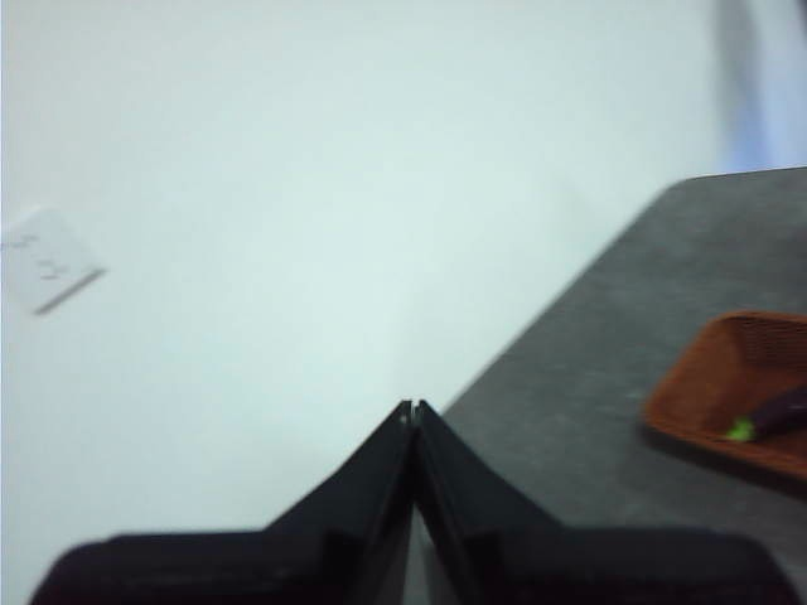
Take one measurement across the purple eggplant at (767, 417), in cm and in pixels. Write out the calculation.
Actual size ~ 3.0 cm
Endpoints: (763, 403), (773, 433)
Size in the image = sqrt((773 - 763)**2 + (433 - 403)**2) = 32 px
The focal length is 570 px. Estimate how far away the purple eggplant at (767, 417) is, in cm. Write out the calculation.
Depth = focal length * actual size / size in the image = 570 * 3.0 / 32 = 53.4 cm
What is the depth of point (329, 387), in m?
0.825
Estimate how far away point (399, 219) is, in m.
0.846
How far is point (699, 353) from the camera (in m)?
0.652
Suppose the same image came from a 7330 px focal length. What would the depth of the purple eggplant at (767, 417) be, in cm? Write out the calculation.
Depth = focal length * actual size / size in the image = 7330 * 3.0 / 32 = 687.2 cm
